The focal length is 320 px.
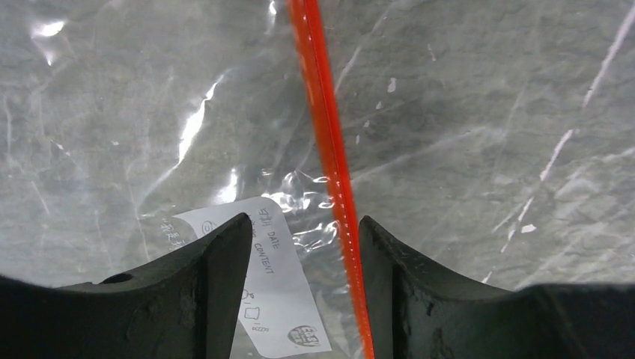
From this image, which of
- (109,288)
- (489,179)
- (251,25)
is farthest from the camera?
(489,179)

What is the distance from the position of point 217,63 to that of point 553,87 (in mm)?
162

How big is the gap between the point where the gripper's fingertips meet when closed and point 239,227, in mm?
35

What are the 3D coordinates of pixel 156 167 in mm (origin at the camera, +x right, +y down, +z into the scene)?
(-82, -7, 165)

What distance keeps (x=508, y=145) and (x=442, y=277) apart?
125 mm

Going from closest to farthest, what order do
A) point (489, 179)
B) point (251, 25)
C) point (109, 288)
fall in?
point (109, 288), point (251, 25), point (489, 179)

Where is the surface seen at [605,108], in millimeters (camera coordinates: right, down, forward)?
(148, -37, 164)

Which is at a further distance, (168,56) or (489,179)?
(489,179)

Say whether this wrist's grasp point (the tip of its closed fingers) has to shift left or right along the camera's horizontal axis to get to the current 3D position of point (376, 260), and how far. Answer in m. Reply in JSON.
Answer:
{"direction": "right", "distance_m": 0.025}

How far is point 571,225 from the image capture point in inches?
7.82

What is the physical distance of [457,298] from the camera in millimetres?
46

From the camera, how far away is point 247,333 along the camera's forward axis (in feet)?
0.74

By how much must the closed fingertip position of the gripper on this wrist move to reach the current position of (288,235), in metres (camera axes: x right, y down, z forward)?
(-0.010, 0.014, 0.040)

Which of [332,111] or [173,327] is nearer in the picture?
[173,327]

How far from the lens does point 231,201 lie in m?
0.18

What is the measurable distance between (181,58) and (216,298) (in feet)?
0.34

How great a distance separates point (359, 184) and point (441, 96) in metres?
0.06

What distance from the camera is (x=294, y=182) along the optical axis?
0.569 feet

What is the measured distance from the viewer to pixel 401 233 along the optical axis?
194 millimetres

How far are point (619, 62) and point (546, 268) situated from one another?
13.1 centimetres

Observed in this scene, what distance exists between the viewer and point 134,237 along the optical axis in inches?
7.24

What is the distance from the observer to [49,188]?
16.7 cm

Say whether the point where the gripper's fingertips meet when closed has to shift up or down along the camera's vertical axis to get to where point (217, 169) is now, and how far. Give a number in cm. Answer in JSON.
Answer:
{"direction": "up", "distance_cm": 2.4}

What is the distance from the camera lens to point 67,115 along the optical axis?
0.15 metres

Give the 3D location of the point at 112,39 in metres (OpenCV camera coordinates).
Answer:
(-0.087, -0.061, 0.137)

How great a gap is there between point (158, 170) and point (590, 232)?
26.1cm

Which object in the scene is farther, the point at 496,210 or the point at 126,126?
the point at 496,210
